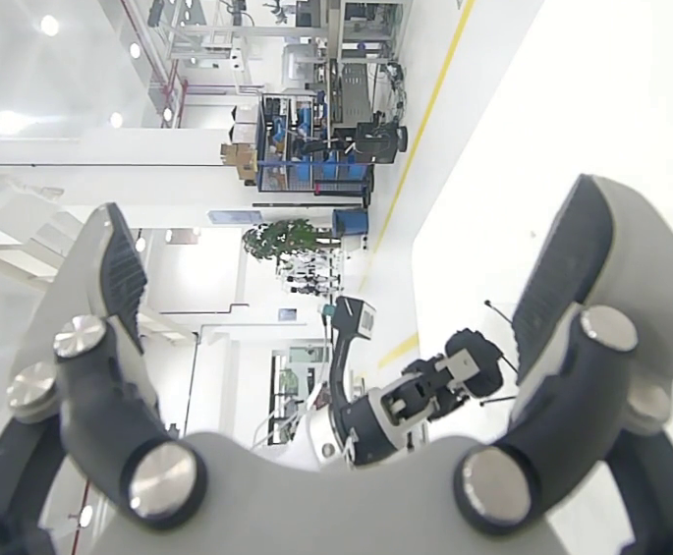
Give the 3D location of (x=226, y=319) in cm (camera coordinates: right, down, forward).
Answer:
(-218.8, 68.5, 907.1)

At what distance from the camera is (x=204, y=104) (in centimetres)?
891.7

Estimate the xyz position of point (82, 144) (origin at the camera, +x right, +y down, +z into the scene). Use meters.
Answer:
(-3.822, -2.016, 6.210)

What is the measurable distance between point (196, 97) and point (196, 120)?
0.527 meters

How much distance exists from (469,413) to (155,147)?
21.662 ft

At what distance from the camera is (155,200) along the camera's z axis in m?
6.097

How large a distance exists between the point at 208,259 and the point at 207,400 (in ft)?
8.734

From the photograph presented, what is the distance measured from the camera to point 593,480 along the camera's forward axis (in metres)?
0.372

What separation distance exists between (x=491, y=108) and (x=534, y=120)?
111mm

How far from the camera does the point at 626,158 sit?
287 mm

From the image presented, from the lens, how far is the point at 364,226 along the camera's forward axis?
6387 mm

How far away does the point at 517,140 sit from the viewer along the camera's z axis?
443mm

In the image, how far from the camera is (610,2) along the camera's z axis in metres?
0.278

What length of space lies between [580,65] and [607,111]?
5.5cm

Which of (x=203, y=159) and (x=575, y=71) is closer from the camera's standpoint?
(x=575, y=71)

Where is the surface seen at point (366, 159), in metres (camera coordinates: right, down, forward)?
(0.312, -1.271, 4.435)

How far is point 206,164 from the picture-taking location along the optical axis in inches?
241.90

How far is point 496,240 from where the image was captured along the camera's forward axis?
0.513 meters

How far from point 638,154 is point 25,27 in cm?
1073.6
